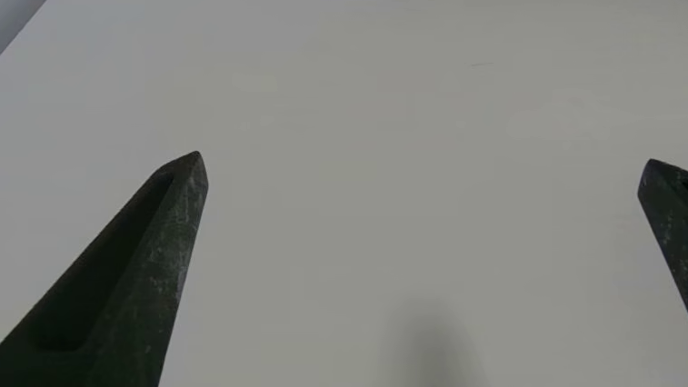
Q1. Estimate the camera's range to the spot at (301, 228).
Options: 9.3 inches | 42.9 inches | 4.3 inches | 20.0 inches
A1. 9.3 inches

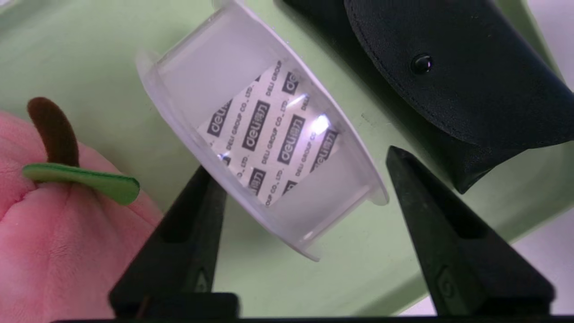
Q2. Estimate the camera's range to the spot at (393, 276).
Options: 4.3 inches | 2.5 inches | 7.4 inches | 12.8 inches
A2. 7.4 inches

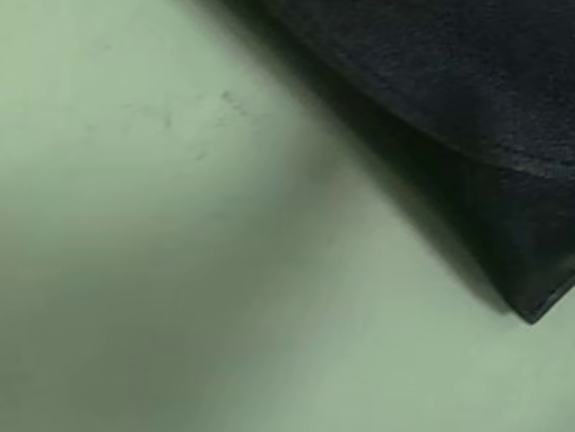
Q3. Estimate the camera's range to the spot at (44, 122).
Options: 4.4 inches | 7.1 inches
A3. 7.1 inches

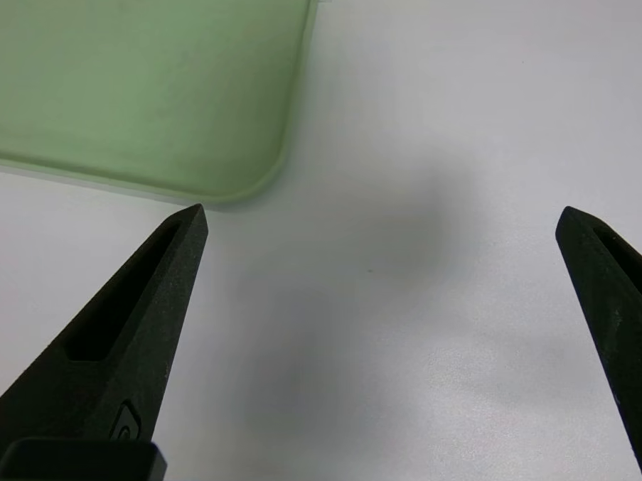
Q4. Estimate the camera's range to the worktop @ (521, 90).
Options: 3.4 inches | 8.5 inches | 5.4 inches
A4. 8.5 inches

